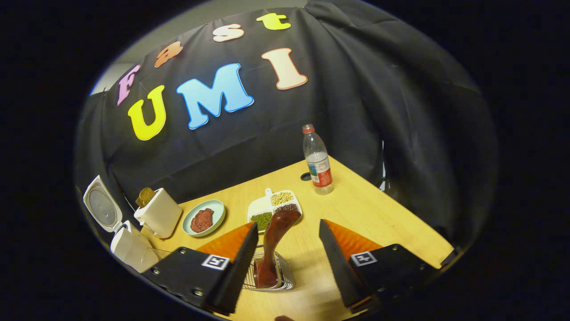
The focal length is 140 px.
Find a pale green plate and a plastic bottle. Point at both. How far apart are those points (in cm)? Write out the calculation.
Pale green plate: pixel (218, 210), depth: about 45.5 cm
Plastic bottle: pixel (317, 160), depth: about 35.2 cm
Offset in the image plane: about 38.1 cm
Depth offset = 45.5 - 35.2 = 10.3 cm
Distance = sqrt(offset in the image plane^2 + depth offset^2) = sqrt(38.1^2 + 10.3^2) = 39.5 cm
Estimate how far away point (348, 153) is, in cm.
72.2
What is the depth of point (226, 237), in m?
0.104
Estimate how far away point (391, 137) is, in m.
0.510
